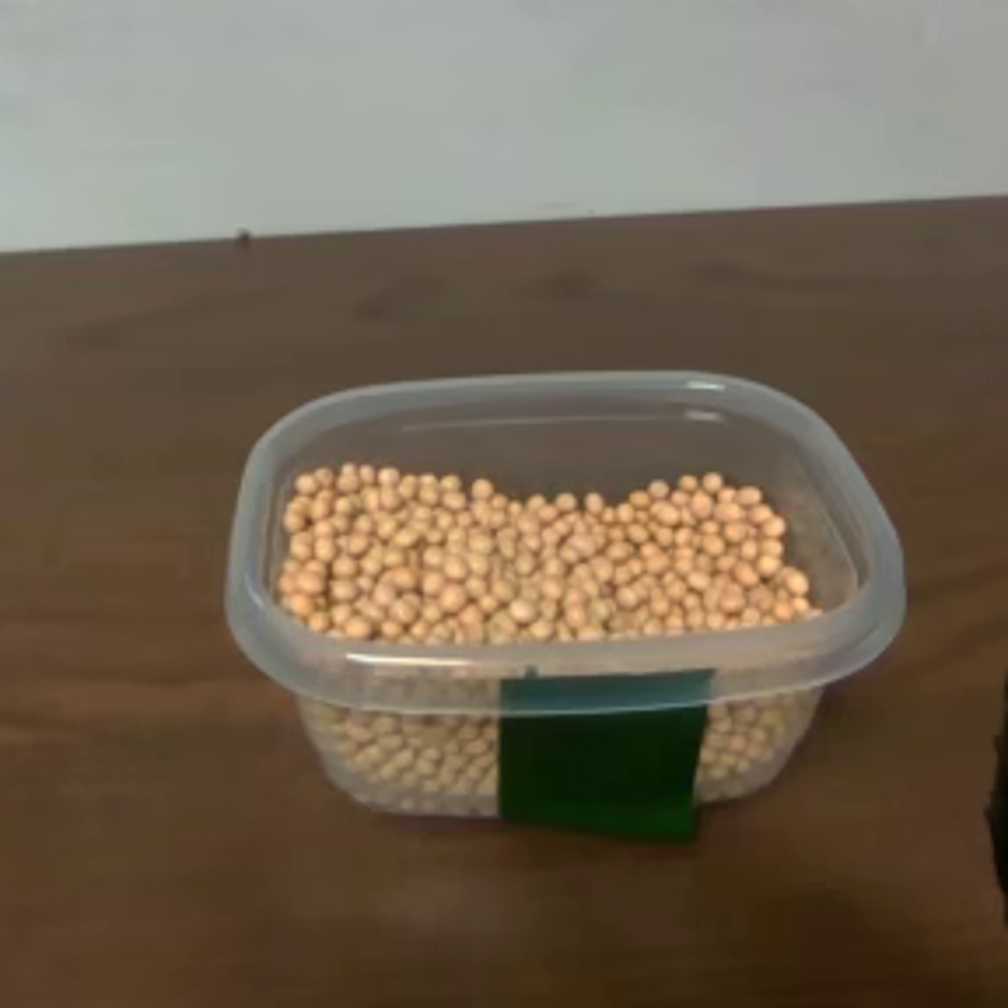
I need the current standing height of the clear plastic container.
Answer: It stands 73 millimetres high.
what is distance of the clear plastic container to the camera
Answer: Maybe 261 millimetres.
